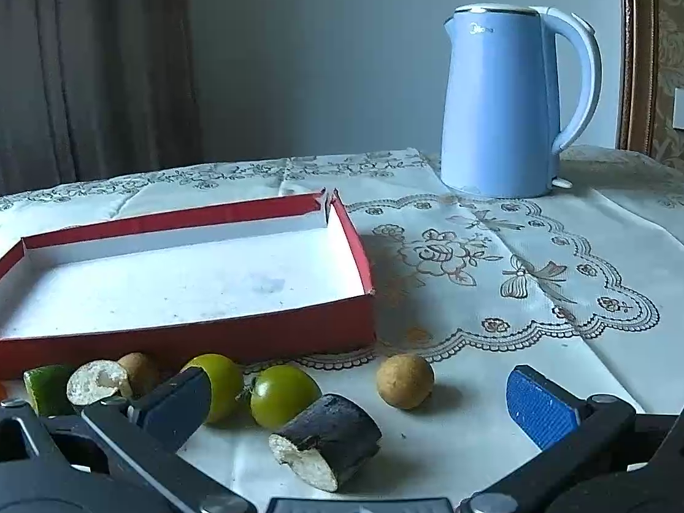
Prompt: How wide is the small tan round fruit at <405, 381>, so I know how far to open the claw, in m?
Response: About 0.029 m.

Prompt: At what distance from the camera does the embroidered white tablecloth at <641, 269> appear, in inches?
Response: I'd estimate 13.5 in.

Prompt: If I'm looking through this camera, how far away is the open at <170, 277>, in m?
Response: Somewhere near 0.348 m.

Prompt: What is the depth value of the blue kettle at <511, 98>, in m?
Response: 0.478 m or so.

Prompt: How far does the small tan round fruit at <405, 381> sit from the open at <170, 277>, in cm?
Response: Roughly 22.3 cm.

